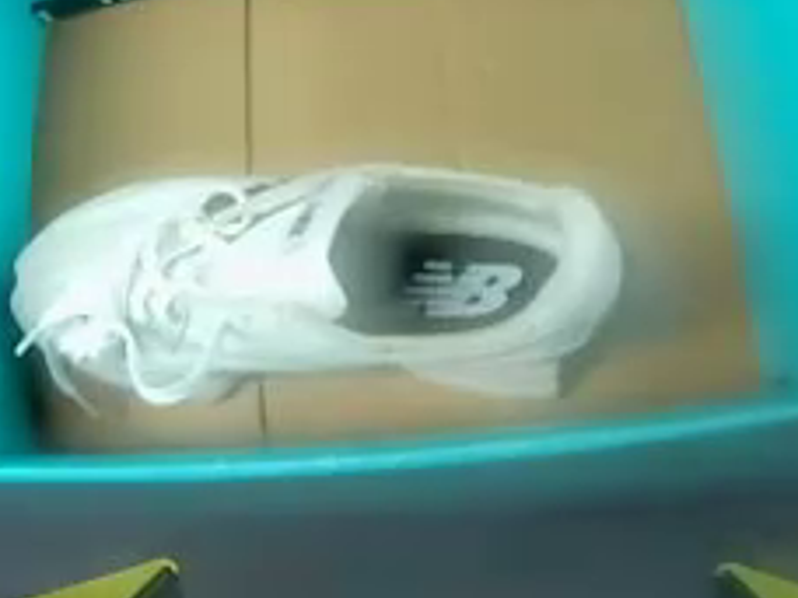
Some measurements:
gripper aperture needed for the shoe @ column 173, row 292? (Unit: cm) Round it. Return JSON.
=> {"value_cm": 7}
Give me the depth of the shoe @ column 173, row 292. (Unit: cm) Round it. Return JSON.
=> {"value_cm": 28}
